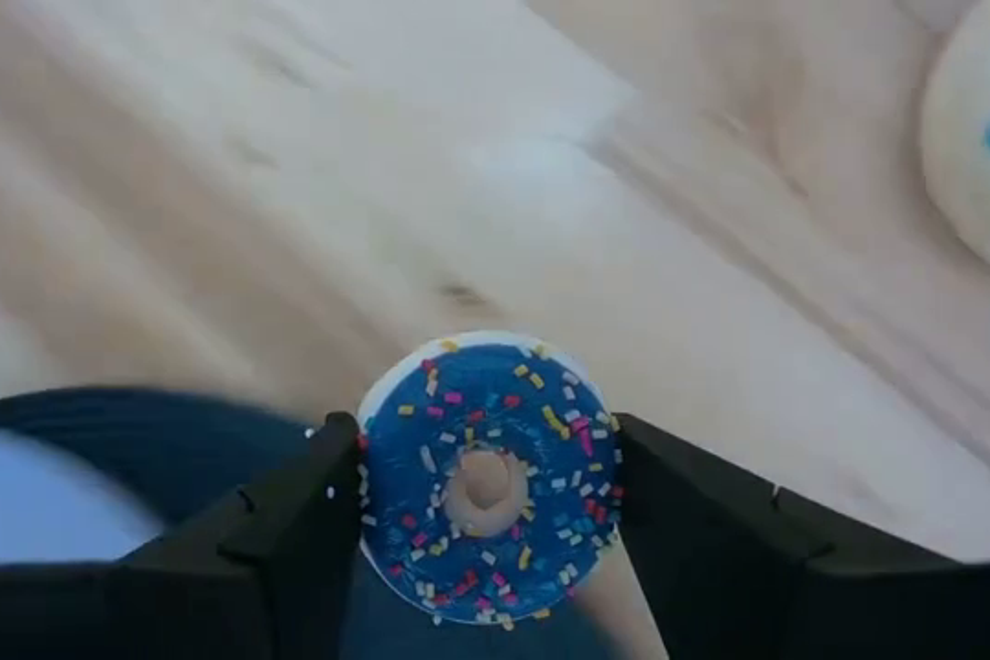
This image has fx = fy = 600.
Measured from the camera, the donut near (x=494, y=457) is 9.1 cm away.
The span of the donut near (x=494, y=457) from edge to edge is 3.9 cm.
